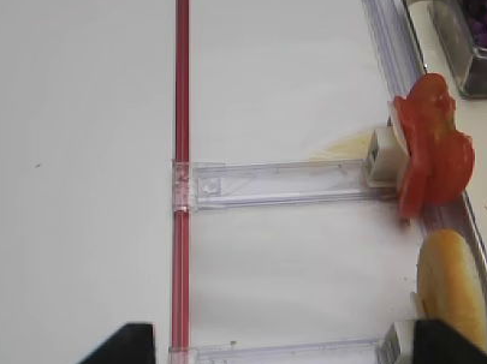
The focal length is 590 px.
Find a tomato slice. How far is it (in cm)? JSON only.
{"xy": [439, 171], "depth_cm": 35.8}
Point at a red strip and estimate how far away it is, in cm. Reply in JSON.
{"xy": [179, 305], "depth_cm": 35.7}
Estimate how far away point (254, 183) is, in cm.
41.0
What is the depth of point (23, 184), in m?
0.41
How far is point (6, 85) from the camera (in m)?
0.46
